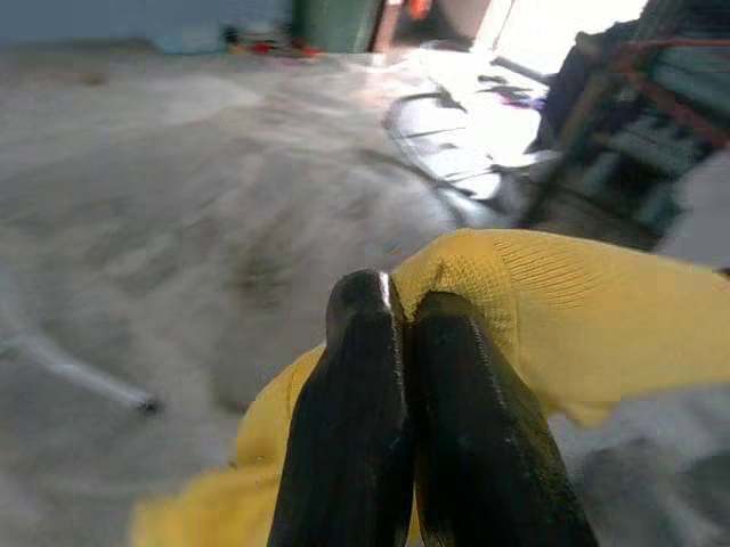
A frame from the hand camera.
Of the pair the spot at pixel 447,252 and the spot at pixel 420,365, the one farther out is the spot at pixel 447,252.
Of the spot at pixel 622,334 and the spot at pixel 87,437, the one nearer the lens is the spot at pixel 622,334.
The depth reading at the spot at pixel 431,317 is 3.0 inches.
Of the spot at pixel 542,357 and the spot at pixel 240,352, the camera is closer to the spot at pixel 542,357.
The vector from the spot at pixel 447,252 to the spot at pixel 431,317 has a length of 0.8 inches.
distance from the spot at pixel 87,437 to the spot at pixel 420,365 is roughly 37.4 inches
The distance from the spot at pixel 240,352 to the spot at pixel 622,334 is 36.7 inches.
